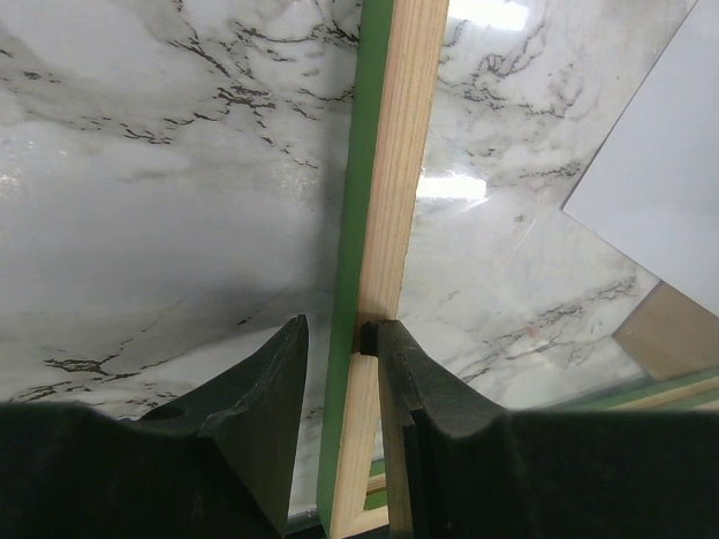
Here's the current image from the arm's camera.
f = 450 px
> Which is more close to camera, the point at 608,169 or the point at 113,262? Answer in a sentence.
The nearer one is the point at 113,262.
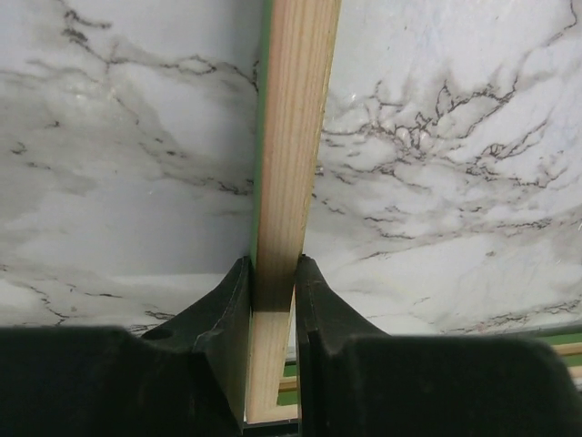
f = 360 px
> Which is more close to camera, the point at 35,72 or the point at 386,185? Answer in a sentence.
The nearer one is the point at 35,72.
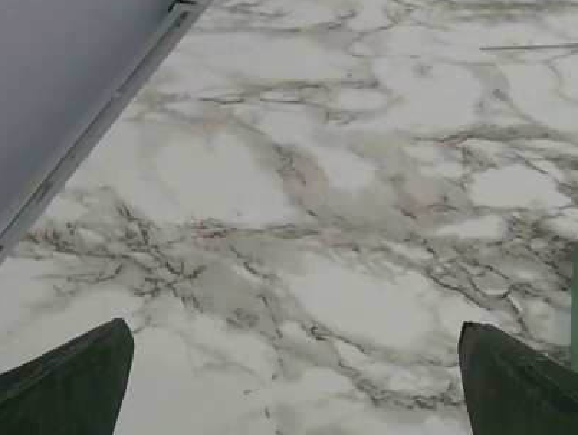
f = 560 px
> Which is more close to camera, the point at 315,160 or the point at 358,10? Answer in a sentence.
The nearer one is the point at 315,160.
